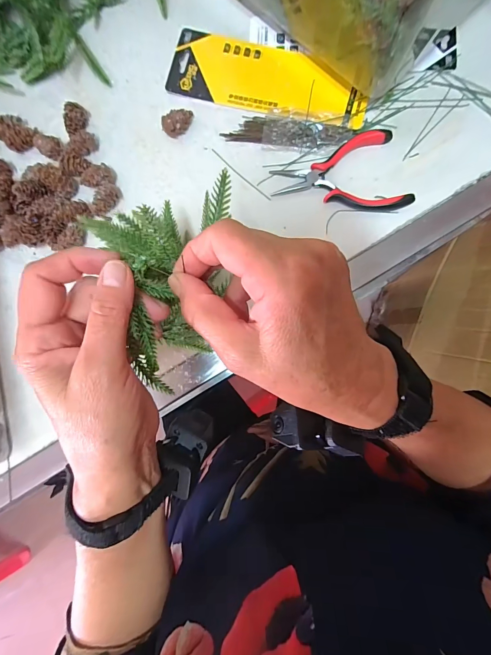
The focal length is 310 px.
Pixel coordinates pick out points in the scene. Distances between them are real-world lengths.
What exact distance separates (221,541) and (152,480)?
0.354 ft

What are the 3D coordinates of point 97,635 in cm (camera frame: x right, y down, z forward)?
(-10.3, 21.5, 22.0)

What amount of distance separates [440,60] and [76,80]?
1.336 ft

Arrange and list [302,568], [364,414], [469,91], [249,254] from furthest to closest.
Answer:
[469,91], [302,568], [364,414], [249,254]

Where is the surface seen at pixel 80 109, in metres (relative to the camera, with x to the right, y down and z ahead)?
(-0.183, -0.242, 0.349)

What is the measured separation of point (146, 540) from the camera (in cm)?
21.8

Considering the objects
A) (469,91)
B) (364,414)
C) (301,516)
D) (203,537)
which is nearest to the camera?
(364,414)

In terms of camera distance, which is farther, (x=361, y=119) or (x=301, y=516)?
(x=361, y=119)

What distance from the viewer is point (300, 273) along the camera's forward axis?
0.425ft

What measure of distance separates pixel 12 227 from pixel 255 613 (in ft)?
1.346

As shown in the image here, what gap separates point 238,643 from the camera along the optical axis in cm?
18.7

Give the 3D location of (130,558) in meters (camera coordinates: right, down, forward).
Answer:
(-0.077, 0.156, 0.212)

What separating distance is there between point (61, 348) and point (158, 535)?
0.155 meters

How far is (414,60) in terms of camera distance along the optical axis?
336 mm

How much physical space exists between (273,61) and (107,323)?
36.3 centimetres

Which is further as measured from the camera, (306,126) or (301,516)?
(306,126)

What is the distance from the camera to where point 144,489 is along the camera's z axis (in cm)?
19.9

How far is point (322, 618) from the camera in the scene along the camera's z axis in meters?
0.181

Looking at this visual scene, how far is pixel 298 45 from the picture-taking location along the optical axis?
13.71 inches

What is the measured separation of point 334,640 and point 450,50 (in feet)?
1.704

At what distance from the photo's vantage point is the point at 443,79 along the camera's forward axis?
0.333 m

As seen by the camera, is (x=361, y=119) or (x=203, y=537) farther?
(x=361, y=119)

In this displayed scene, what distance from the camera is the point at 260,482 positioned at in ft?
0.949
